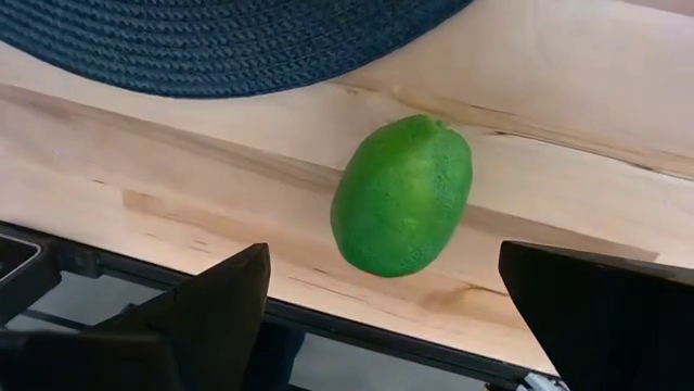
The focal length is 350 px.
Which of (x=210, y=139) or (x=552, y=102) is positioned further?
(x=210, y=139)

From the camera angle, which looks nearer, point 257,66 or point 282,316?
point 257,66

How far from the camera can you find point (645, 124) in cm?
13.7

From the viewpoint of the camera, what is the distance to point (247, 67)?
5.74 inches

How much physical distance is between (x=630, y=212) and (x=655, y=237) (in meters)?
0.019

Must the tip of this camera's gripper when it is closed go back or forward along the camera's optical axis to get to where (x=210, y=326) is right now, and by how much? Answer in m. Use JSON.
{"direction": "back", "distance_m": 0.038}

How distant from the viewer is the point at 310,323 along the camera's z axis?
207mm

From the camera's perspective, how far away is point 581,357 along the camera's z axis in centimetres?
7.2

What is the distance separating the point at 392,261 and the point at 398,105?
0.066 metres

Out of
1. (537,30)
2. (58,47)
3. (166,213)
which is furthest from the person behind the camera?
(166,213)

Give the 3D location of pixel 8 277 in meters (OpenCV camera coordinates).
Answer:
(-0.180, 0.043, 0.180)

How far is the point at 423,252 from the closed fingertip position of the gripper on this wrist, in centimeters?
2.1

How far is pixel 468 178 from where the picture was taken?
126mm

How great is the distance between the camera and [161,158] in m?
0.178

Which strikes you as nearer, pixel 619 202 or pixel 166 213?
pixel 619 202

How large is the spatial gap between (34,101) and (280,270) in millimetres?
151

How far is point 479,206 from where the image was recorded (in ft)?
0.545

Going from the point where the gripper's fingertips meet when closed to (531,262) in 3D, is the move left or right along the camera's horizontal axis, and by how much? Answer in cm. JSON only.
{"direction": "right", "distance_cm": 3.5}

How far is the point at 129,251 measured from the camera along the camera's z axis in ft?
0.705

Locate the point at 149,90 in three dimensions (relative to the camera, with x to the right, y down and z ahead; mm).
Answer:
(-92, -47, 156)

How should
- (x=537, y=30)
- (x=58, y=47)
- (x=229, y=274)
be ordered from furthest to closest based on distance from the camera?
(x=58, y=47) > (x=537, y=30) > (x=229, y=274)

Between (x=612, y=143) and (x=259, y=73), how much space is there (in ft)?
0.487

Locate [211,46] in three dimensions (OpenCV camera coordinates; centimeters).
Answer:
(-5.9, -6.1, 14.4)

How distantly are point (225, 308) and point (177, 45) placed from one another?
0.393 ft

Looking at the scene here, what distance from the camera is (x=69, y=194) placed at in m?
0.199

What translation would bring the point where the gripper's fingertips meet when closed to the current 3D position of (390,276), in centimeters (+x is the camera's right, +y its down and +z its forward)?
(0.3, 1.2, 2.3)
